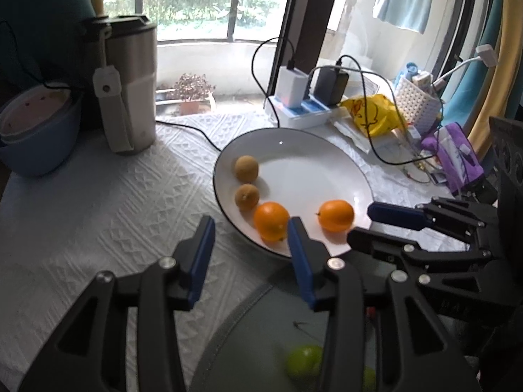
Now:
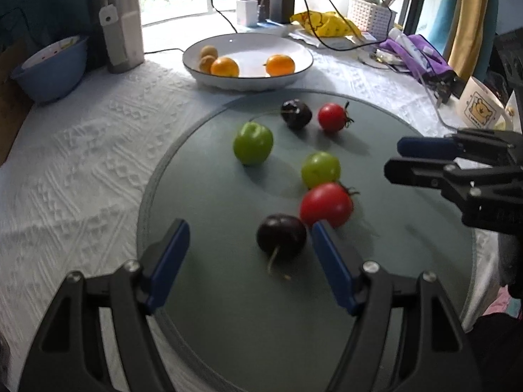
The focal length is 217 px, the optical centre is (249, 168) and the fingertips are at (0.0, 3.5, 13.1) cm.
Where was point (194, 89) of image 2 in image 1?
[227, 235]
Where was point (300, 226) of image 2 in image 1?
out of view
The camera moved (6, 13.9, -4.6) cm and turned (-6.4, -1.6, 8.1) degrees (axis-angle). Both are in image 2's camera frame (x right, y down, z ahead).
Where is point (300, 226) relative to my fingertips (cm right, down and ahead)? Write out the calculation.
In image 1: out of view, so can't triangulate
Estimated depth ≈ 11.7 cm
Right of the camera ≈ 2.9 cm
Down from the camera ≈ 3.3 cm
From the fingertips = (right, down, depth) − fingertips = (2.9, 3.3, 11.7) − (0.0, 3.5, 13.1) = (2.9, -0.2, -1.4) cm
Is that point where the fingertips would close? maybe
